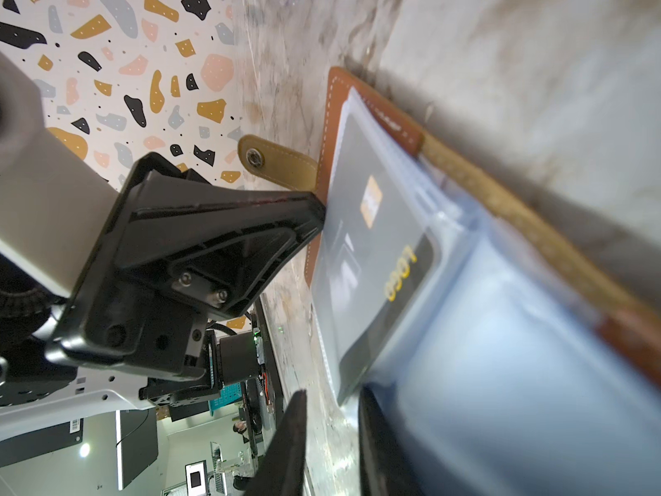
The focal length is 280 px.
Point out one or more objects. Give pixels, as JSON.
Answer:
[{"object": "sleeve", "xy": [498, 344]}, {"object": "card holder", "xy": [543, 365]}]

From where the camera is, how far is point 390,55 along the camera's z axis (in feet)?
0.242

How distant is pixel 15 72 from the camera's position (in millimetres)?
89

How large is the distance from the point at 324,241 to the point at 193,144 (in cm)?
55.3

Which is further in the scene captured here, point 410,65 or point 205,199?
point 205,199

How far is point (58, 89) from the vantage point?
1.514 ft

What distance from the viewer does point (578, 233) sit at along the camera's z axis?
0.038 metres

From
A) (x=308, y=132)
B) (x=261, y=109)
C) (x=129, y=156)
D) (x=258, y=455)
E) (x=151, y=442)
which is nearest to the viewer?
(x=308, y=132)

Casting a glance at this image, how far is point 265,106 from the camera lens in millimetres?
252

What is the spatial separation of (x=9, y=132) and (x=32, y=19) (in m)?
0.563

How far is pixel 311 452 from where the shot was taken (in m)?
0.219

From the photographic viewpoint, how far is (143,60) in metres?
0.480

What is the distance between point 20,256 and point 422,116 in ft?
0.434

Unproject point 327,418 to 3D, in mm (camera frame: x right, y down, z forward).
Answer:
(-2, 95, 166)

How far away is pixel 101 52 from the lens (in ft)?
1.506

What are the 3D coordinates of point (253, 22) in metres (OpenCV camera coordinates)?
(-0.073, -0.201, 0.263)

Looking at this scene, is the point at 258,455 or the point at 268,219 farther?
the point at 258,455
